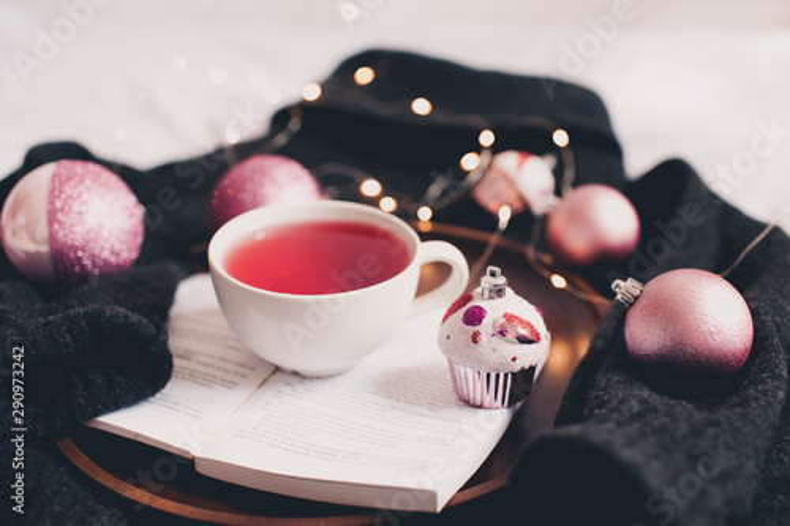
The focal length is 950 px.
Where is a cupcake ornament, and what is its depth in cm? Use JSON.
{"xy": [493, 343], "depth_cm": 45.7}
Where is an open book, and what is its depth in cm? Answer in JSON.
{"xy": [313, 417], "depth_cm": 46.5}
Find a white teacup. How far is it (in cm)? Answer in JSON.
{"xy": [326, 315], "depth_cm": 45.9}
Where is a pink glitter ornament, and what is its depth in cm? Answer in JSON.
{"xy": [688, 323], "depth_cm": 45.7}
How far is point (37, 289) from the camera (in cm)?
55.7
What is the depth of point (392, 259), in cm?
51.0
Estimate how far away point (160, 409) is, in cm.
47.3
